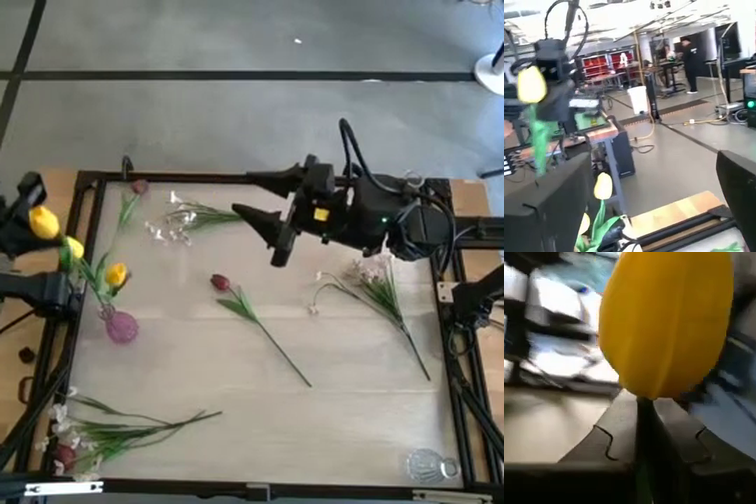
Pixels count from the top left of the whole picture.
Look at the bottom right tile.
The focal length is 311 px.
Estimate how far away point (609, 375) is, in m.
1.07
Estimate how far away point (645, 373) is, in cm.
8.9
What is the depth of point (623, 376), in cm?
9.3
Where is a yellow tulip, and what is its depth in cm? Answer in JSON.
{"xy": [669, 304], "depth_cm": 8.2}
